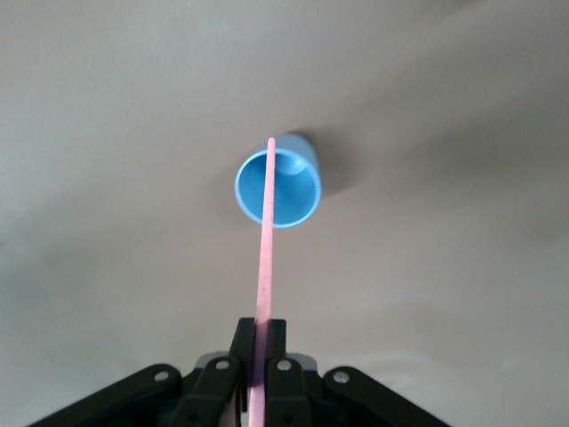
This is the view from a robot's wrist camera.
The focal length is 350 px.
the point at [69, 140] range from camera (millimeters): 434
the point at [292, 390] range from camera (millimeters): 103
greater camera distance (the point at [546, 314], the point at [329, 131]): point at [546, 314]
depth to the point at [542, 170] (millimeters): 381
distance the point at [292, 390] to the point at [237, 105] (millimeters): 339
